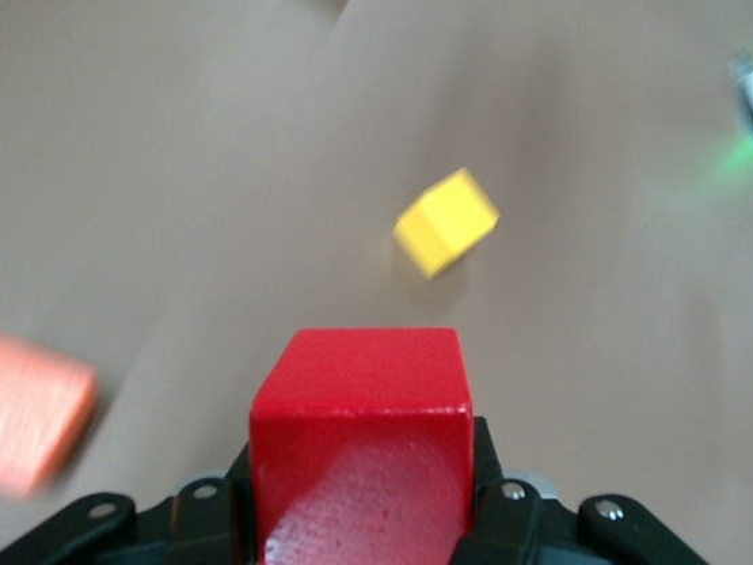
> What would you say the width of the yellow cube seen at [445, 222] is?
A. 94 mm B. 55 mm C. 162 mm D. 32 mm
B. 55 mm
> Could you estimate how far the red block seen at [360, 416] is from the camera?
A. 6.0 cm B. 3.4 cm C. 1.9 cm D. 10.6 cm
D. 10.6 cm
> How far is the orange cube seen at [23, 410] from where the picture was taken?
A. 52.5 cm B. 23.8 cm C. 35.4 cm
B. 23.8 cm
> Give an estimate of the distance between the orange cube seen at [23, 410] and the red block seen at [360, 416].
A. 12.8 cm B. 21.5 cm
B. 21.5 cm
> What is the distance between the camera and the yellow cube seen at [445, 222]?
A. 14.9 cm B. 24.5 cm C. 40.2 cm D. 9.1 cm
C. 40.2 cm
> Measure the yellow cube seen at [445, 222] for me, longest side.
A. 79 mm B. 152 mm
A. 79 mm
